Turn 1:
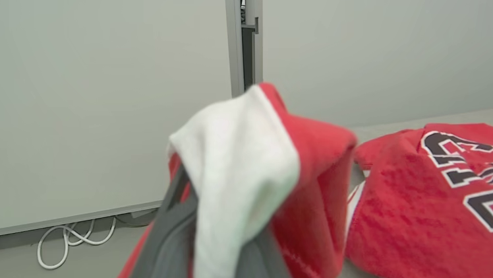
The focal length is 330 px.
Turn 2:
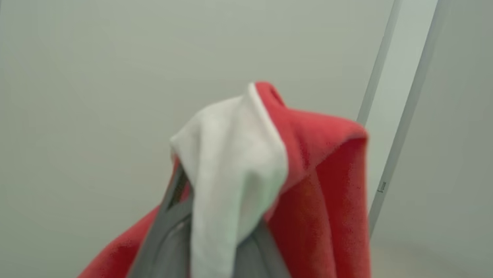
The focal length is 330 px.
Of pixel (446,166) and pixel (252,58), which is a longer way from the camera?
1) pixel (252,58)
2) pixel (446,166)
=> 2) pixel (446,166)
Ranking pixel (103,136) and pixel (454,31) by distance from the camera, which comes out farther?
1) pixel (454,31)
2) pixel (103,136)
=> 1) pixel (454,31)
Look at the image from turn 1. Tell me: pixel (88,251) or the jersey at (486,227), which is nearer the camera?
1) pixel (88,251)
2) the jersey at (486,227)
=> 2) the jersey at (486,227)
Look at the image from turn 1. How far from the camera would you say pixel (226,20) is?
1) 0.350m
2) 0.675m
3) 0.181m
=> 2) 0.675m
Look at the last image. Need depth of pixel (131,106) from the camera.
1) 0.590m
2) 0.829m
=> 1) 0.590m
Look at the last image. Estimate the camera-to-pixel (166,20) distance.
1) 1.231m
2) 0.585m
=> 2) 0.585m
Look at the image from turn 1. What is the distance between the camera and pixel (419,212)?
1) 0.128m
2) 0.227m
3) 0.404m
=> 2) 0.227m
